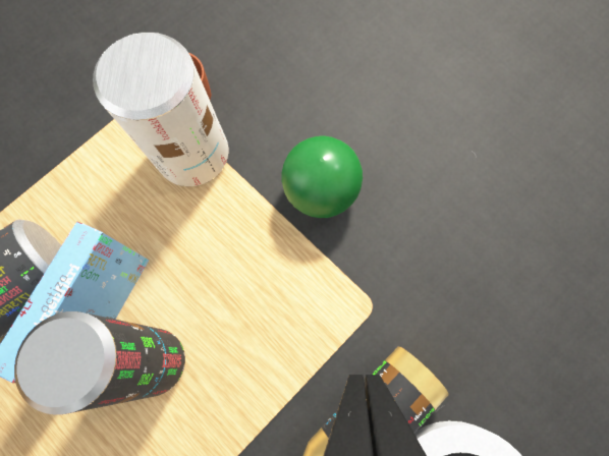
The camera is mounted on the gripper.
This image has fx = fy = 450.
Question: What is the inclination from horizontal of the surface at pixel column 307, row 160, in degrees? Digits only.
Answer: 21

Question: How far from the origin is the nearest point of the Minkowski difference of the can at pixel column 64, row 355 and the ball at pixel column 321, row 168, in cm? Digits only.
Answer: 14.0

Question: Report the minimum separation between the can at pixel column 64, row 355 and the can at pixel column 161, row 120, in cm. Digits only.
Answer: 12.4

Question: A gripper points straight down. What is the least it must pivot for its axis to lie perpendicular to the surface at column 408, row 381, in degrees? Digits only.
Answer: 13

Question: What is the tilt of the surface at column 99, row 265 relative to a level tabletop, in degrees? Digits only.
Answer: 90

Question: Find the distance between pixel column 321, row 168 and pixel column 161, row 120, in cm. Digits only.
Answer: 11.5

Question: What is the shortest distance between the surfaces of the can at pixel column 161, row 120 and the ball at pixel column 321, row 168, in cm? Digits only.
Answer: 5.7

